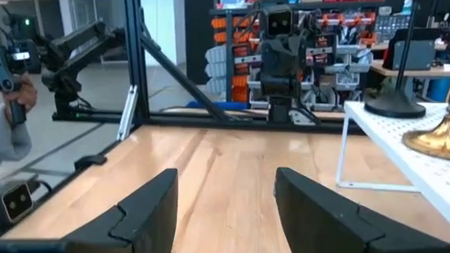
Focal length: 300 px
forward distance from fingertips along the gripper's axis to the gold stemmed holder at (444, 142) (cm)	14
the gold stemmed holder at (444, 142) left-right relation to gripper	right
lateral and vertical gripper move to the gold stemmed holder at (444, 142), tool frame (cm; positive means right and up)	[21, -5]
